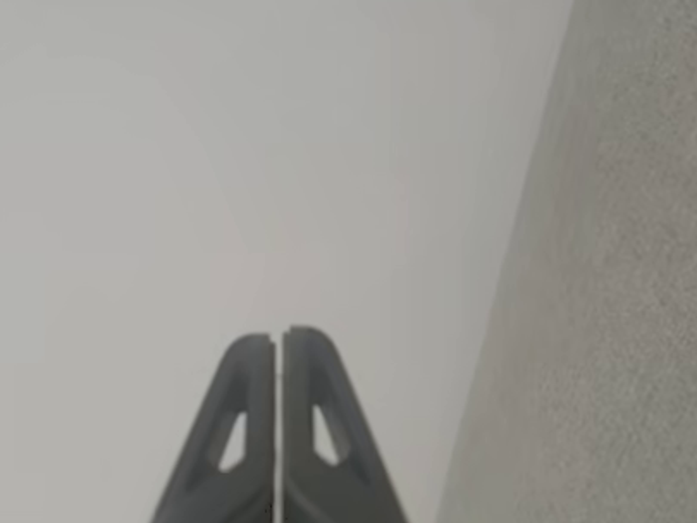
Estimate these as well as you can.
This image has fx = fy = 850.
which one is more distant the point at x=689, y=458 or the point at x=625, y=224
point at x=625, y=224
how far away is the point at x=616, y=360 from the camera in this shot
(in centimeters) Number only.
31.8
What's the depth of the point at x=580, y=303 in this frame in centimeters? Number only.
36.0
Say the depth of the point at x=622, y=394. (in centimeters) Number only.
31.4
Between the point at x=625, y=224 and the point at x=689, y=458, what's the distance in centimeters? Number only.
9.1
How far from the point at x=622, y=394 is the point at x=616, y=360 in centimeters? Number only.
1.3
